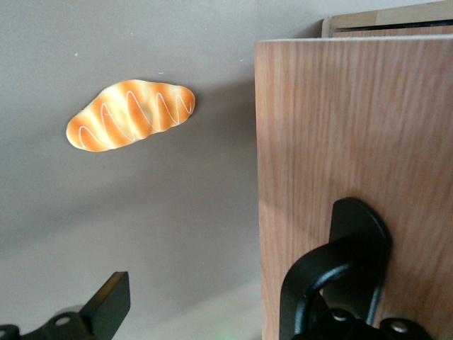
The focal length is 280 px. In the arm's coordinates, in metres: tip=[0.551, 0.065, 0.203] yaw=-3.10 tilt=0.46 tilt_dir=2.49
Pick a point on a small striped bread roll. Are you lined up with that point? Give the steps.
Small striped bread roll: at (131, 110)
Where the gripper would land: (156, 147)
Error right in the image ≈ -0.024 m
Error up in the image ≈ 0.057 m
Image right, in the arm's axes = (cos(yaw), sin(yaw)) = (cos(-3.10), sin(-3.10)) = (-0.999, -0.042)
Image up, in the arm's axes = (-sin(yaw), cos(yaw)) = (0.042, -0.999)
Move = error right × image right + error up × image up = -0.024 × (-0.999, -0.042) + 0.057 × (0.042, -0.999) = (0.026, -0.056) m
New position = tip + move = (0.551, 0.065) + (0.026, -0.056) = (0.577, 0.009) m
Length of the move = √(0.026² + (-0.056)²) = 0.062 m
Lined up (within 0.02 m)? 0.062 ≥ 0.02, so no
